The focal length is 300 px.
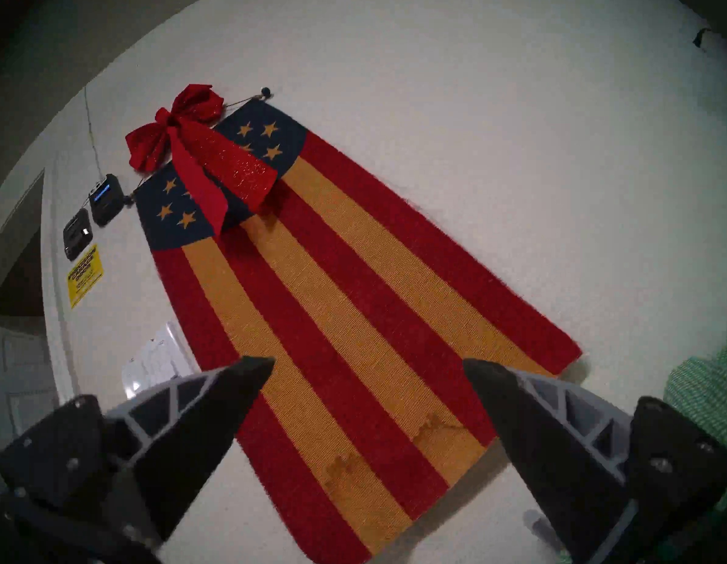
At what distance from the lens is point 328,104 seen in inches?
21.33

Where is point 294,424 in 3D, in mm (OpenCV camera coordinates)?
(-75, 155, 312)

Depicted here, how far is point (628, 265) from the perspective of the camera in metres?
0.32

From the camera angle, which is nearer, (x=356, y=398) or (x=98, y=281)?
(x=356, y=398)

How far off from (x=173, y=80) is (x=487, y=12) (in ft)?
2.90

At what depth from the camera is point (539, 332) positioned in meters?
0.30

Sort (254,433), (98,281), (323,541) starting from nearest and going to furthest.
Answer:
(323,541) < (254,433) < (98,281)

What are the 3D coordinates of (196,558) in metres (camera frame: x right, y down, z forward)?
(-0.200, 0.328, 0.274)

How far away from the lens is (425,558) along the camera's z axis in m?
0.24

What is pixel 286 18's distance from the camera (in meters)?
0.78

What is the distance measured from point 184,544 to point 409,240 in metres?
0.47

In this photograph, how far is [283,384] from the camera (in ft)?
1.10

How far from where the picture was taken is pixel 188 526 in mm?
293

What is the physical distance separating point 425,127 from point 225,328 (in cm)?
42.9

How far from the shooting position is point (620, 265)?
0.32 m

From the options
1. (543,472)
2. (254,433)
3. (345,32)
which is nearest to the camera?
(543,472)

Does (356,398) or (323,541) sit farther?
(356,398)

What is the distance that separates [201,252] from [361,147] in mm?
304

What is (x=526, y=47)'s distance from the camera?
0.51m

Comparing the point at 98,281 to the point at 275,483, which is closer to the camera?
the point at 275,483

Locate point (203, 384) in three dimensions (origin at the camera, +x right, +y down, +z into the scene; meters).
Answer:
(-0.046, 0.029, 0.081)

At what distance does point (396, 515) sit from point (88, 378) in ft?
1.66

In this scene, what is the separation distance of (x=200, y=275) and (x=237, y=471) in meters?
0.27
